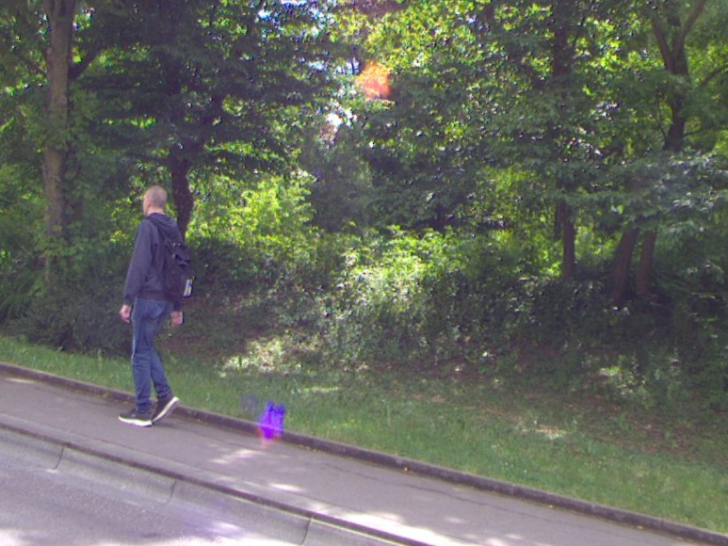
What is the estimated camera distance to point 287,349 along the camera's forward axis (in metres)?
13.8

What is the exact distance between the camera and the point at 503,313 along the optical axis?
13.9 m

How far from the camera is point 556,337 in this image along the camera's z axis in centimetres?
1339

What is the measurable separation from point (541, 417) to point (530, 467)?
3.13 m

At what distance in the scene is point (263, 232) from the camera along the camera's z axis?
20762 mm

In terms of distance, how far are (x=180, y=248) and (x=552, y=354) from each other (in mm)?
7006

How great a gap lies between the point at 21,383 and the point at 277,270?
796 cm

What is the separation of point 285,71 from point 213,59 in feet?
15.0

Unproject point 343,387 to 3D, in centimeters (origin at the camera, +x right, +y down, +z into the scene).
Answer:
(-29, 142, 1201)

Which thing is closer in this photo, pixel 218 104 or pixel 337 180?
pixel 218 104

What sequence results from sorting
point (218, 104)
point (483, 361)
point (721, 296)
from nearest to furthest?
point (483, 361), point (721, 296), point (218, 104)

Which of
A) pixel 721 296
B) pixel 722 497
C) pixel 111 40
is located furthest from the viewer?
pixel 111 40

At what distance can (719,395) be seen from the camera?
11.6 metres

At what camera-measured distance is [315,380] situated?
12320 mm

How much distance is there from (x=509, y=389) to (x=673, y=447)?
225 centimetres

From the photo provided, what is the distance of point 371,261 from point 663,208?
8.03 m

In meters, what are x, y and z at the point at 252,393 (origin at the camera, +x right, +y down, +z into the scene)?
(-1.27, 1.30, 10.41)

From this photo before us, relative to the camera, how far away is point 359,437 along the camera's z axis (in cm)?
801

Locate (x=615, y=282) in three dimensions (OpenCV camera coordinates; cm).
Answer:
(371, 15, 1425)

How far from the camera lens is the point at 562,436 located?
1026 centimetres

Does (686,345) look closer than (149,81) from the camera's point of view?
Yes

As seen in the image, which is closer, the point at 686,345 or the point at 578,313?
the point at 686,345

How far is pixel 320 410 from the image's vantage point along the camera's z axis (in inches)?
358
